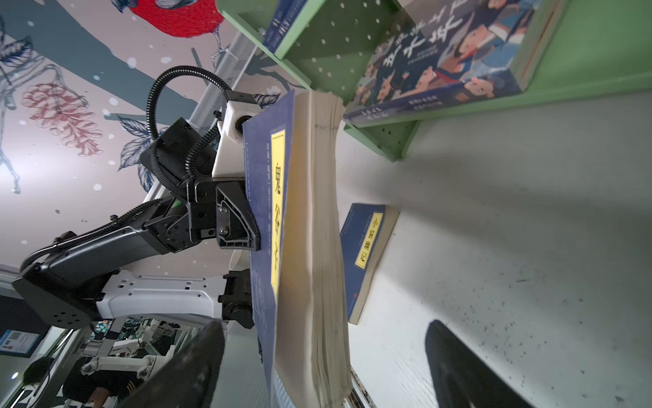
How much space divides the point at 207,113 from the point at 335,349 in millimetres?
683

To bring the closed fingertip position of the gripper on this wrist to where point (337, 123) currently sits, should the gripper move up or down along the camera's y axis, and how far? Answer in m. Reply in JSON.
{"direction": "up", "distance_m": 0.084}

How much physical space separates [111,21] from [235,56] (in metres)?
0.28

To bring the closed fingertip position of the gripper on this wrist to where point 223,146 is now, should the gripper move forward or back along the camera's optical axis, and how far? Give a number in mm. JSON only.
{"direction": "forward", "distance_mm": 129}

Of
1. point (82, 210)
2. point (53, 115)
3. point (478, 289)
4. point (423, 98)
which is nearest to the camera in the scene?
point (423, 98)

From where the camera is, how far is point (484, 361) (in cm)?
22.0

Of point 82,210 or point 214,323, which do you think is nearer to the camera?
point 214,323

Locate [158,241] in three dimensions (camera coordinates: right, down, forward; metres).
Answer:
(-0.238, 0.055, 0.328)

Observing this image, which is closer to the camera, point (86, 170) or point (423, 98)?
point (423, 98)

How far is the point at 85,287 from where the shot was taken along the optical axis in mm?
367

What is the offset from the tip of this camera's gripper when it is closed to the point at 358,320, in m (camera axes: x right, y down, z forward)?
(0.054, 0.124, 0.264)

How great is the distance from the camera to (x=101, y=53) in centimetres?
55.6

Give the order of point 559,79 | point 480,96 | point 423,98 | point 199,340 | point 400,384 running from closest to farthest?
point 199,340 < point 559,79 < point 480,96 < point 423,98 < point 400,384

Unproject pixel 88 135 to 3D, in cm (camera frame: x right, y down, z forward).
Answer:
(-59.2, -15.1, 57.3)

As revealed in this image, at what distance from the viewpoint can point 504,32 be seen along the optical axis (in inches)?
6.73

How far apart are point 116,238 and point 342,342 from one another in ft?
1.22

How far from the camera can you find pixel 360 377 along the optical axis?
1.037 feet

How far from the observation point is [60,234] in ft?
1.91

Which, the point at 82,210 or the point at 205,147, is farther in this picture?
the point at 82,210

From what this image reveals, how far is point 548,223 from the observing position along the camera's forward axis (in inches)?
8.89

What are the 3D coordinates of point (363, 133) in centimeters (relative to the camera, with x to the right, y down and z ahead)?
(6.6, -10.6, 39.0)

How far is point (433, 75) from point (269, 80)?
0.62 meters

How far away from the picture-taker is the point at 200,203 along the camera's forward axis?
0.770 ft

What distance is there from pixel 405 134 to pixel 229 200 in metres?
0.35

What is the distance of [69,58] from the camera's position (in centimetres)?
53.6

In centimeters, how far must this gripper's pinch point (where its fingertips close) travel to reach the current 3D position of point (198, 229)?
19.9

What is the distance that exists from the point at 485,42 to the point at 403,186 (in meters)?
0.24
